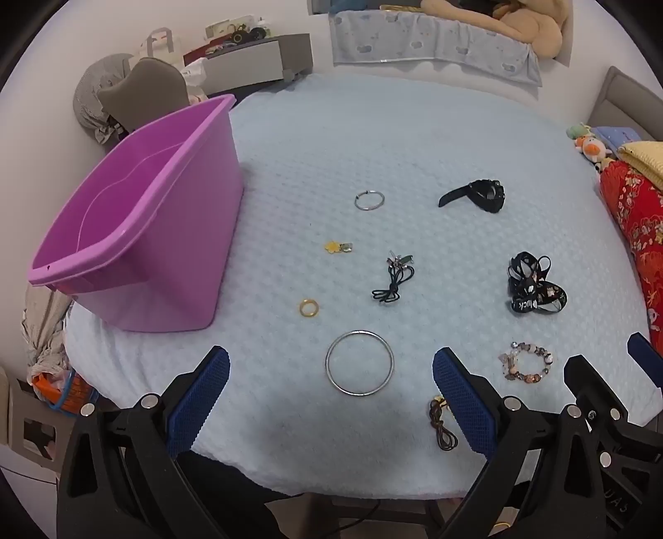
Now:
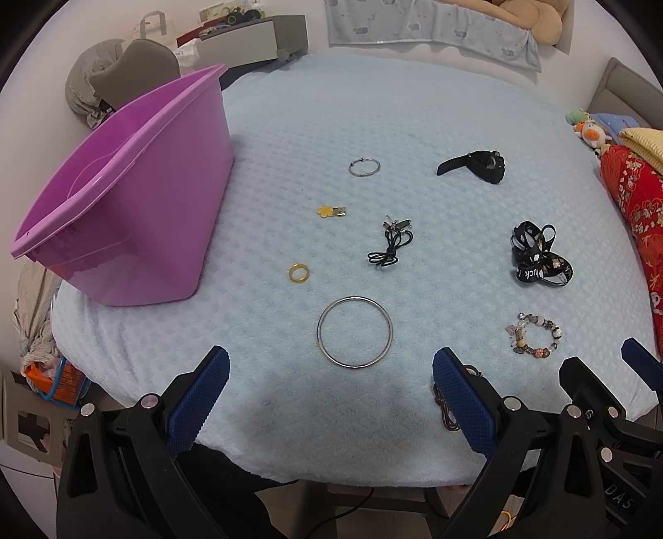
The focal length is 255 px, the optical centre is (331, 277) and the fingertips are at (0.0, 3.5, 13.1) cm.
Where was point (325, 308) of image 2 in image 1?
[333, 341]
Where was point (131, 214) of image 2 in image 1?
[155, 259]
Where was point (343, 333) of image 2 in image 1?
[350, 365]
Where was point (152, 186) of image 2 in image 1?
[173, 232]
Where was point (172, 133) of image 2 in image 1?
[189, 178]
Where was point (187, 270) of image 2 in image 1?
[203, 303]
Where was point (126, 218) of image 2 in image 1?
[150, 263]
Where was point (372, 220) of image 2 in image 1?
[376, 256]
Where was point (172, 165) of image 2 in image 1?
[190, 208]
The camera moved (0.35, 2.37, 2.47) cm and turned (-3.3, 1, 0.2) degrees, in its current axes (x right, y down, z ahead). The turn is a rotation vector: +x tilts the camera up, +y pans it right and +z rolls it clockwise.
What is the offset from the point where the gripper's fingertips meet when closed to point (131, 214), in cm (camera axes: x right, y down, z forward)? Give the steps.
Match in image 1: (155, 259)
Lens distortion: too large to triangulate
Depth ≈ 14.2 cm
Right of the camera ≈ -14.9 cm
Down from the camera ≈ -4.7 cm
Offset = (right, down, depth) - fingertips = (-14.9, -4.7, 14.2) - (0.0, 3.5, 13.1) = (-14.9, -8.2, 1.1) cm
Between the fingers? no
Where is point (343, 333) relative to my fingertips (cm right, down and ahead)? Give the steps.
Match in image 1: (350, 365)
Lens distortion: too large to triangulate
Depth ≈ 23.7 cm
Right of the camera = (x - centre x) · depth / focal length = (343 - 331) · 23.7 / 255 = 1.1 cm
Down from the camera = (y - centre y) · depth / focal length = (333 - 277) · 23.7 / 255 = 5.2 cm
Offset = (right, down, depth) - fingertips = (1.1, 5.2, 23.7) - (0.0, 3.5, 13.1) = (1.1, 1.7, 10.6) cm
Between the fingers? no
